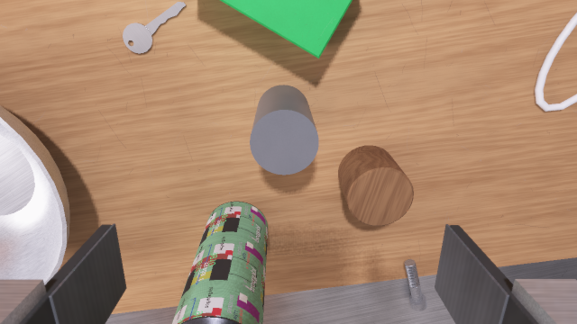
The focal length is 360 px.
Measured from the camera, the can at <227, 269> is 22.4 centimetres away.
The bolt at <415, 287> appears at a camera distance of 33.5 centimetres.
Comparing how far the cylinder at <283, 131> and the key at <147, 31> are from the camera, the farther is the key.
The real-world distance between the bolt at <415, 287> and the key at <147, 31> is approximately 31.2 centimetres.
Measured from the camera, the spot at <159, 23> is 25.1 centimetres away.
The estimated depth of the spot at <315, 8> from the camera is 20.5 centimetres.
